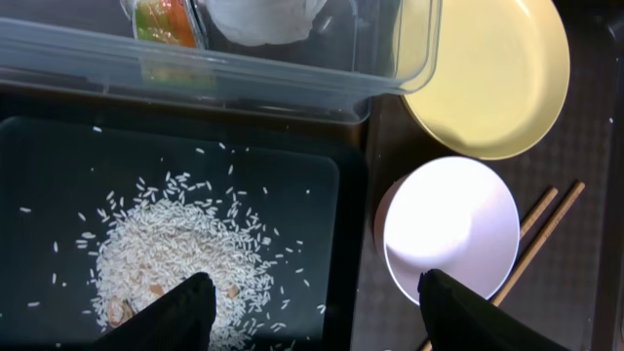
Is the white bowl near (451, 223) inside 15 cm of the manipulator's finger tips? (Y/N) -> N
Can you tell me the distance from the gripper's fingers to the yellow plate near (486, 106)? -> roughly 283 mm
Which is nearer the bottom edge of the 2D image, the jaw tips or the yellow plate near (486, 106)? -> the jaw tips
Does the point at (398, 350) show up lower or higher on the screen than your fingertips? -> lower
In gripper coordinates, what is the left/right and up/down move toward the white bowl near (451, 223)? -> 125 mm to the right / 93 mm down
